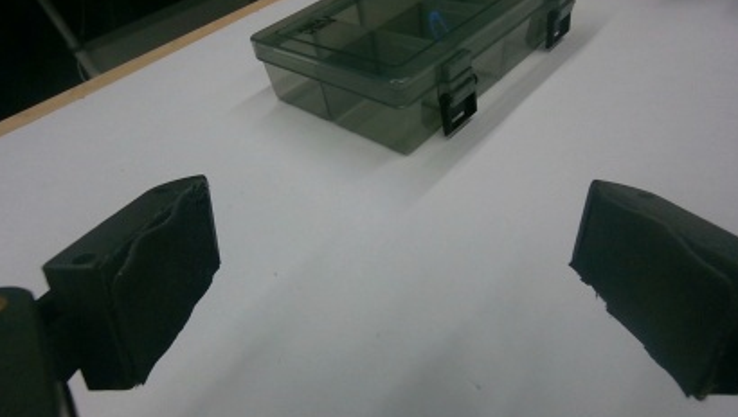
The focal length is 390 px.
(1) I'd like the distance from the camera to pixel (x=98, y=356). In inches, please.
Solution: about 2.5 inches
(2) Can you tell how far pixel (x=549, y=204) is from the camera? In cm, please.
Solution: about 17.9 centimetres
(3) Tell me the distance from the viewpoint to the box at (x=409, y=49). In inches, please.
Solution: about 8.4 inches
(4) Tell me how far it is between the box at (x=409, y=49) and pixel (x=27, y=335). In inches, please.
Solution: about 8.1 inches
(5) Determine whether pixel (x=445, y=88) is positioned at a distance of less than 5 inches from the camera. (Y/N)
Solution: N
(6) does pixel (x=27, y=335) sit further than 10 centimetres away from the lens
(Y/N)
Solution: N
